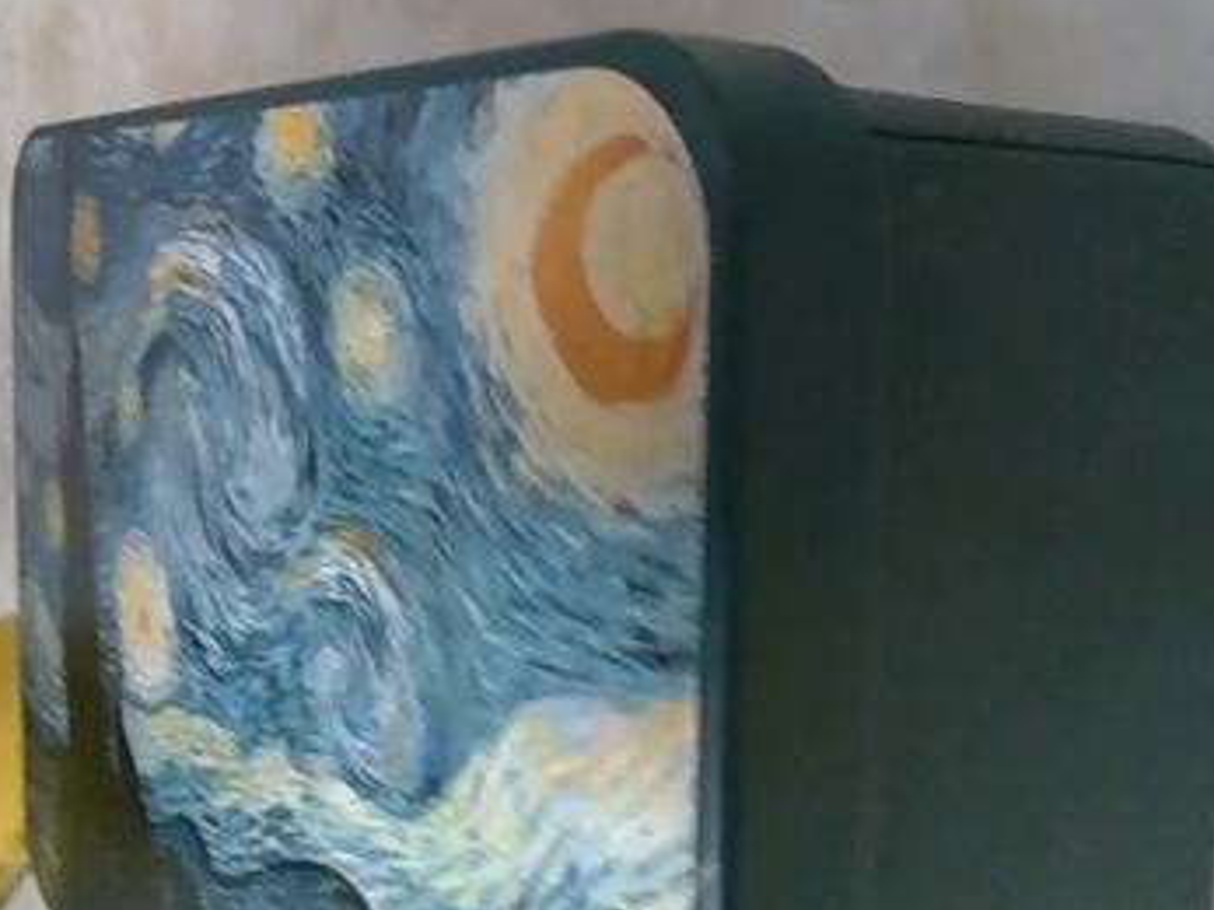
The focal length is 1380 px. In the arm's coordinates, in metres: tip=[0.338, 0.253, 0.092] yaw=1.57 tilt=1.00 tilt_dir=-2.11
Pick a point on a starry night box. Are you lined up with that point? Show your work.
Starry night box: at (624, 491)
Spot straight below the gripper: (745, 802)
Gap right in the image ~ -0.006 m
Gap up in the image ~ 0.023 m
Image right, in the arm's axes = (cos(yaw), sin(yaw)) = (cos(1.57), sin(1.57)) = (0.001, 1.000)
Image up, in the arm's axes = (-sin(yaw), cos(yaw)) = (-1.000, 0.001)
Move = gap right * image right + gap up * image up = -0.006 * (0.001, 1.000) + 0.023 * (-1.000, 0.001) = (-0.023, -0.006) m
Goal = tip + move = (0.338, 0.253) + (-0.023, -0.006) = (0.315, 0.247) m
Distance to move = sqrt((-0.023)**2 + (-0.006)**2) = 0.024 m
Lined up (within 0.02 m)? 0.024 >= 0.02, so no
